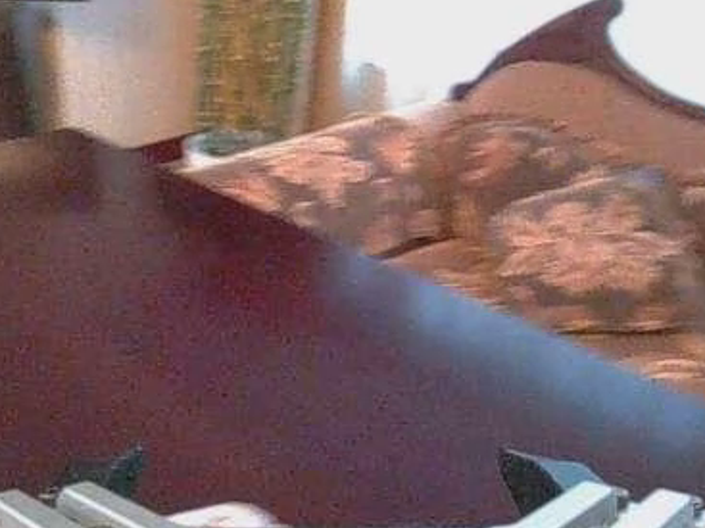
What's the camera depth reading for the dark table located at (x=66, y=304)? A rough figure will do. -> Roughly 0.5 m.
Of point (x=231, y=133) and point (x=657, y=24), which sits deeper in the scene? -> Point (x=231, y=133) is the farther one.
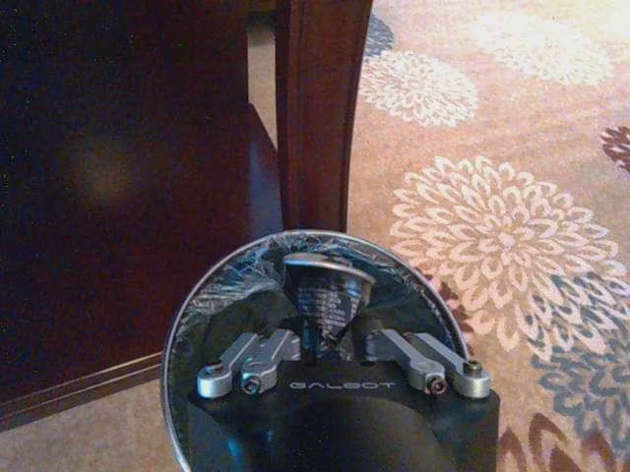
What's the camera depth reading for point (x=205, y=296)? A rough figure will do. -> Roughly 0.3 m.
